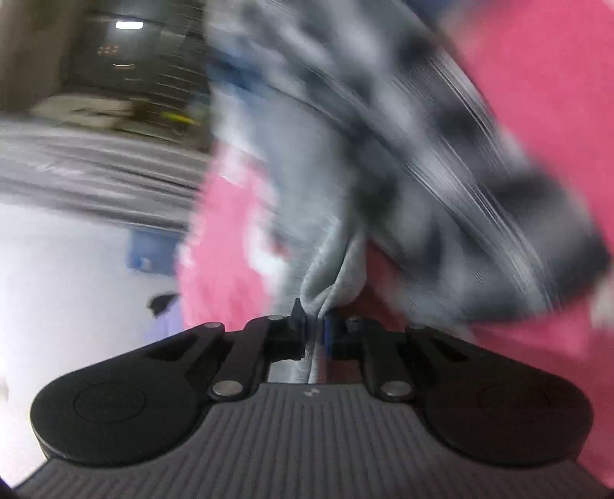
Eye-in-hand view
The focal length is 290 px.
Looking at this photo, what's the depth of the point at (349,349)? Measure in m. It's 0.09 metres away.
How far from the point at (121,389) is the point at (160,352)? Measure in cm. Best guess: 2 centimetres.
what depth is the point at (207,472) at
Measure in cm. Roughly 3 centimetres from the viewpoint.
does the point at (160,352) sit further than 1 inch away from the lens yep
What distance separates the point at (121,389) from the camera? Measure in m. Around 0.05 metres.
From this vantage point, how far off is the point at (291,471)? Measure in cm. About 4 centimetres.
